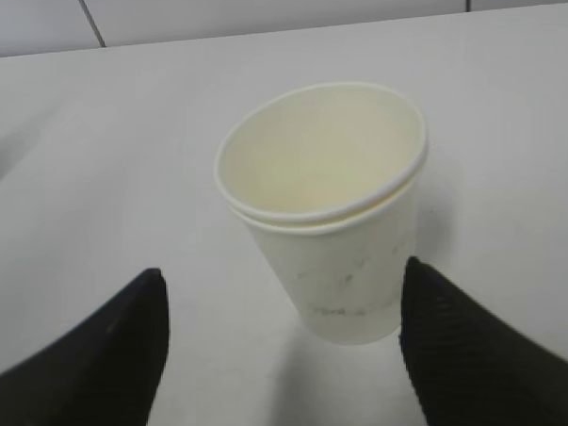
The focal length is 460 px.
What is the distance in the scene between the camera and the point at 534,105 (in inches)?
10.96

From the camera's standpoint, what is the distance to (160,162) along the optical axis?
338mm

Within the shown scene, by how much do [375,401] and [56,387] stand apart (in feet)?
0.447

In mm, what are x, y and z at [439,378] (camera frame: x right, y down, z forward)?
(32, 34, 98)

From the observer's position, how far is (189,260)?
25.8 cm

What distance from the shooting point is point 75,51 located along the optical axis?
1.850 ft

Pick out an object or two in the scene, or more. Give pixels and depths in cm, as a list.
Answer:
- cream-white paper cup (329, 213): 13.2 cm

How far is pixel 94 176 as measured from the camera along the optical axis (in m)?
0.345

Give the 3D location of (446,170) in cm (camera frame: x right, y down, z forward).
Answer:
(9.1, -2.4, 25.8)

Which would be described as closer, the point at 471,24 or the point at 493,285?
the point at 493,285

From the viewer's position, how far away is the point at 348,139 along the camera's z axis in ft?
0.615

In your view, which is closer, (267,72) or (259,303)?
(259,303)

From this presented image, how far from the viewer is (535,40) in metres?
0.328

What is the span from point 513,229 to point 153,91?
332 mm

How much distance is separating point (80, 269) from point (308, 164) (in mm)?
162

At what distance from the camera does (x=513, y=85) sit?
0.297 m

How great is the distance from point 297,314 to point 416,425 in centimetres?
6.8

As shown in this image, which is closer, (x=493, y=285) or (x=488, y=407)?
(x=488, y=407)
